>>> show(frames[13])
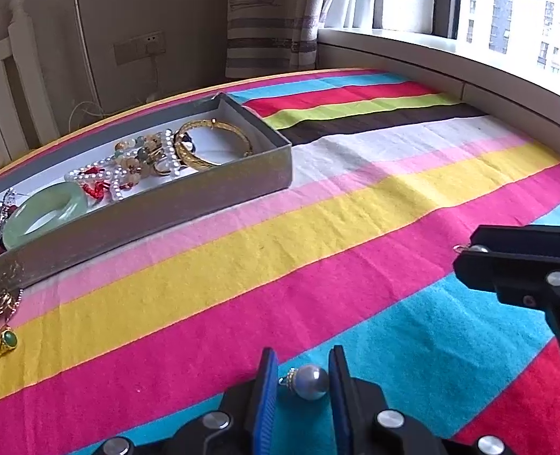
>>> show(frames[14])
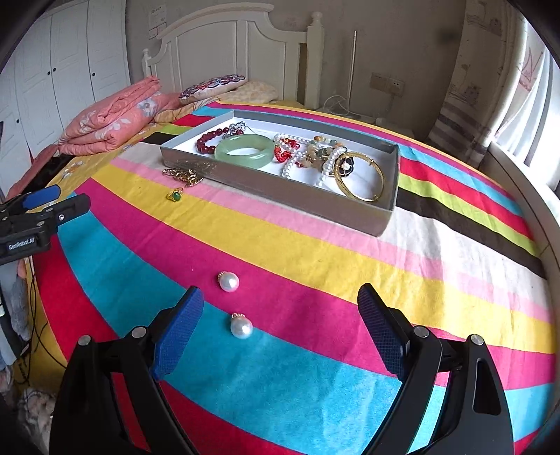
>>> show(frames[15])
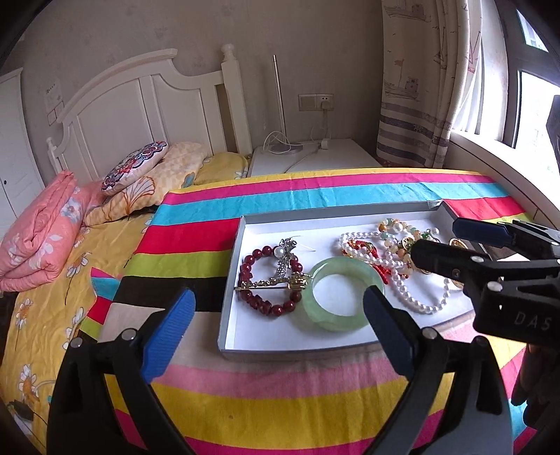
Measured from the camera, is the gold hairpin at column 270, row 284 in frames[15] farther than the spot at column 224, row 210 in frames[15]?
no
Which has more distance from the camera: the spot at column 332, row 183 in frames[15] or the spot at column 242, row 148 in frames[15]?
the spot at column 242, row 148 in frames[15]
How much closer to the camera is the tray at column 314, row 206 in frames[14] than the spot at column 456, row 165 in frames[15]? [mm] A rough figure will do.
315 millimeters
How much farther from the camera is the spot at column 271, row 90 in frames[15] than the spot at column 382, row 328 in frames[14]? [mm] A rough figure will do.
799 millimeters
